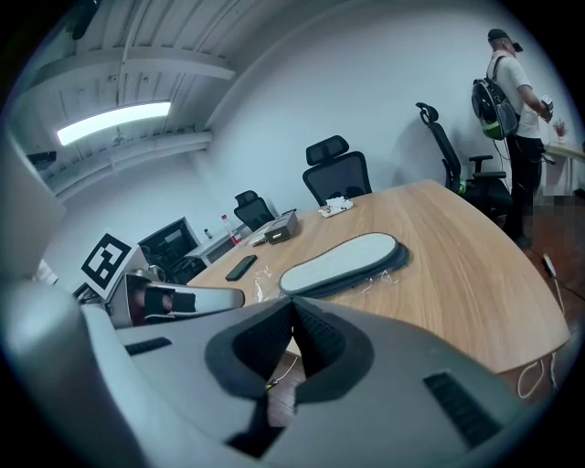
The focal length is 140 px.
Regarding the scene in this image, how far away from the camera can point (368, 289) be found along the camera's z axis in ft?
0.723

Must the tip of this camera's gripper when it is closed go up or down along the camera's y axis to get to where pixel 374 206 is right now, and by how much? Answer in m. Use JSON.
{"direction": "up", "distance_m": 0.164}

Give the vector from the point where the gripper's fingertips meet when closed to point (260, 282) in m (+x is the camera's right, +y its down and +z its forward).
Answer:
(-0.087, 0.101, 0.294)

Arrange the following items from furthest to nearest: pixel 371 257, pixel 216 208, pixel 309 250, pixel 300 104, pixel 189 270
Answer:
pixel 216 208 → pixel 189 270 → pixel 300 104 → pixel 309 250 → pixel 371 257

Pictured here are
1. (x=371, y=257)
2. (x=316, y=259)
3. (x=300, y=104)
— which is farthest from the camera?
(x=300, y=104)

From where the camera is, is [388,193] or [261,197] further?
[261,197]

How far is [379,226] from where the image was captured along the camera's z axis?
0.386 metres

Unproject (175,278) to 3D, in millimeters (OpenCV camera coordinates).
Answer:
(-1621, 646, 1548)

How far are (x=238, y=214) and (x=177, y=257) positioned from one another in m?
1.713

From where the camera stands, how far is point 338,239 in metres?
0.430

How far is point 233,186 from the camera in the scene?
91.86 inches

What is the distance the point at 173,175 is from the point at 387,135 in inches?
132.64

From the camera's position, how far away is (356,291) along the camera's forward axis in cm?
22.9

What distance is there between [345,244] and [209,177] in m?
2.957

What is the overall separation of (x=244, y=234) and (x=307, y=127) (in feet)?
6.395

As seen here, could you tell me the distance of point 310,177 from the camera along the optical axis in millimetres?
1105

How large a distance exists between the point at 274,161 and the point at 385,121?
1.388 m

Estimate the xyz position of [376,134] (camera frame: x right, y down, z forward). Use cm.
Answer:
(83.7, -96.1, 107.5)

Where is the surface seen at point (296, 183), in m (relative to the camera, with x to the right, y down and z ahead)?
(0.071, -0.645, 1.768)

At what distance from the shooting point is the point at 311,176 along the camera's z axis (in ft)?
3.614

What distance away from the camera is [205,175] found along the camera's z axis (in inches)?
93.40

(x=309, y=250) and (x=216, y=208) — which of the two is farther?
(x=216, y=208)

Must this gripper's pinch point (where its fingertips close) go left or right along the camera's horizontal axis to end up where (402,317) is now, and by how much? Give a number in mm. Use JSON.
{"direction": "right", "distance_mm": 165}

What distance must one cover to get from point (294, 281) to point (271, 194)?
1.915m

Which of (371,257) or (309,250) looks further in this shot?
(309,250)

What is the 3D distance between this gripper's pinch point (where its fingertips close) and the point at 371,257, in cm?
21.8

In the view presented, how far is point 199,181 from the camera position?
2.459 m
